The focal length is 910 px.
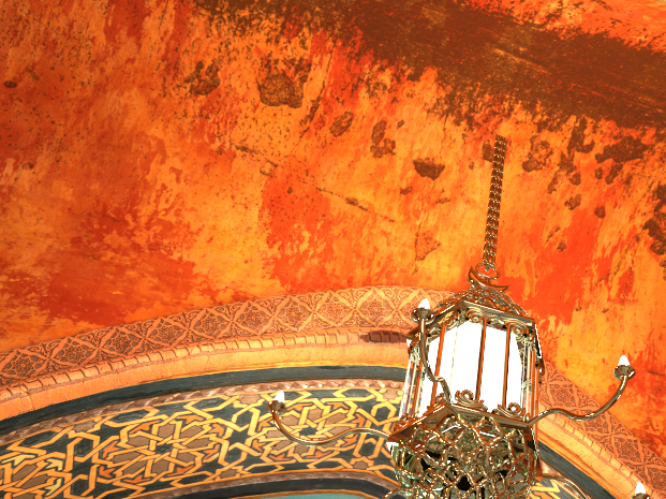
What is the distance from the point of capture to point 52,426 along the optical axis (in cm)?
399

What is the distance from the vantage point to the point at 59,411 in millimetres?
3950

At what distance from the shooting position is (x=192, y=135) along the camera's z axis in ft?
15.0

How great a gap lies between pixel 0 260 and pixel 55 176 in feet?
1.49

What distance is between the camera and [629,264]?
4566 millimetres

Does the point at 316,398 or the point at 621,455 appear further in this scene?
the point at 316,398

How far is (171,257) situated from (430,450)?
6.53ft

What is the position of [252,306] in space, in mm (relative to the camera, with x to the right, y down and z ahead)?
(-345, 261, 4318)

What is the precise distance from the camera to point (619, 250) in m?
4.57

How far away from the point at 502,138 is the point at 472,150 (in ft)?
0.90

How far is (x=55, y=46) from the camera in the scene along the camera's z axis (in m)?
4.55

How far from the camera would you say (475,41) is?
4.18 m

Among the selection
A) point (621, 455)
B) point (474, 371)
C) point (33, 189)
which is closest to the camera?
point (474, 371)

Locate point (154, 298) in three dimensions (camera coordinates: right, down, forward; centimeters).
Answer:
(-77, 22, 432)

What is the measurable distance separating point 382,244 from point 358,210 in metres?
0.20

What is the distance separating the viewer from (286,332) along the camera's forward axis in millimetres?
4268

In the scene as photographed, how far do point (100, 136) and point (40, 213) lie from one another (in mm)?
436

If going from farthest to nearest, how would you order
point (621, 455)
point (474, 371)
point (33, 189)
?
1. point (33, 189)
2. point (621, 455)
3. point (474, 371)

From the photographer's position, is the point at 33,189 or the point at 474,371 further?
the point at 33,189

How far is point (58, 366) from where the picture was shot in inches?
155

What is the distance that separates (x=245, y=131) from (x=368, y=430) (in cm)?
212

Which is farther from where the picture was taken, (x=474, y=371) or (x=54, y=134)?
(x=54, y=134)

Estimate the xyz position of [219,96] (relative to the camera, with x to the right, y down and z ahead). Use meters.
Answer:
(-0.53, -0.72, 4.55)
